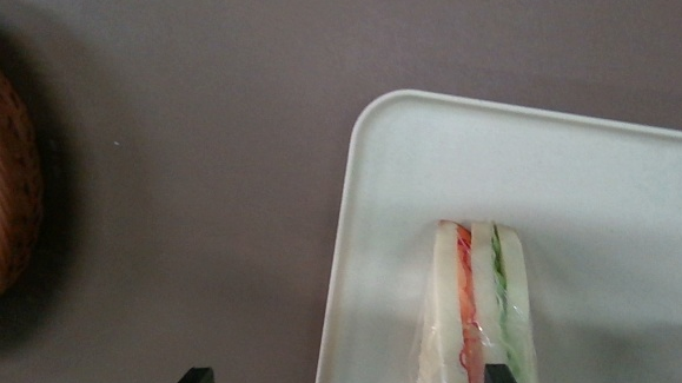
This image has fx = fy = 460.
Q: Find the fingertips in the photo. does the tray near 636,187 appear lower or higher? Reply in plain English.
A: The tray near 636,187 is higher in the photo.
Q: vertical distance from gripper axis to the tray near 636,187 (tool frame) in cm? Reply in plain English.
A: Shift 4.6 cm up to line up.
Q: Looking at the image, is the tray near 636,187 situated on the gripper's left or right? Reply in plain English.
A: I'm going with right.
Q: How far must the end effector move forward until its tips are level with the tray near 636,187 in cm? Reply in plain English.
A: The tray near 636,187 is 9.6 cm ahead.
